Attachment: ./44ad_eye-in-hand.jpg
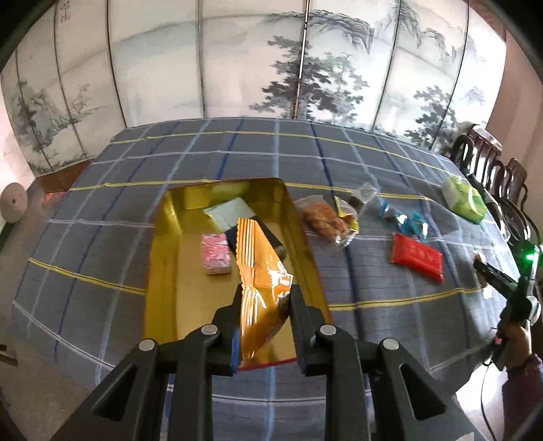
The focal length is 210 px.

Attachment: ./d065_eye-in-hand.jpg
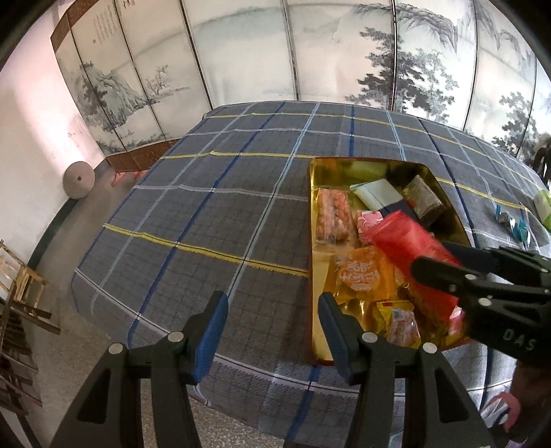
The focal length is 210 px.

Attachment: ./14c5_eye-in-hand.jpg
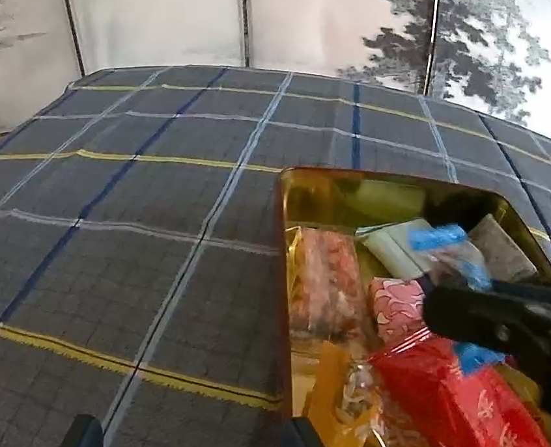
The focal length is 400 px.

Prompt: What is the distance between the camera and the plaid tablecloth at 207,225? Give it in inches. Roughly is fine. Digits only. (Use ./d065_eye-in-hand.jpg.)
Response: 12

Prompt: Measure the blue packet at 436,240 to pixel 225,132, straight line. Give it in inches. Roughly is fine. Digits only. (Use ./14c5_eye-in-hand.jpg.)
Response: 13

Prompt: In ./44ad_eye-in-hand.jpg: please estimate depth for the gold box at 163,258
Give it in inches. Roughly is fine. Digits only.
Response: 10

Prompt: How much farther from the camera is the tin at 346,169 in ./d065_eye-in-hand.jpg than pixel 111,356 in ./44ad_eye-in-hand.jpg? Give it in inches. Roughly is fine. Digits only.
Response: 4

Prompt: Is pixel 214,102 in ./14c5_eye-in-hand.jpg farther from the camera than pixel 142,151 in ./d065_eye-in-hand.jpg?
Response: No

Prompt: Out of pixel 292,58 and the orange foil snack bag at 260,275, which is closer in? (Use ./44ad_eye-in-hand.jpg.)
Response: orange foil snack bag at 260,275

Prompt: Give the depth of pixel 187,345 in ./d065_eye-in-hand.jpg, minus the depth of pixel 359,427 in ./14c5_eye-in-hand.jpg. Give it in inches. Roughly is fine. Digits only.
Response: -3

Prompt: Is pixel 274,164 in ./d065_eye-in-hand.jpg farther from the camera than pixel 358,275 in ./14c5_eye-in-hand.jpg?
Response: Yes

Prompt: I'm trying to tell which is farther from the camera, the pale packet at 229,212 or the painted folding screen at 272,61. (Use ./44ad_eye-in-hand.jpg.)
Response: painted folding screen

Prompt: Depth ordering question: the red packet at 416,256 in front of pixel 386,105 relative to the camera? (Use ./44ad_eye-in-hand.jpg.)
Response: Yes

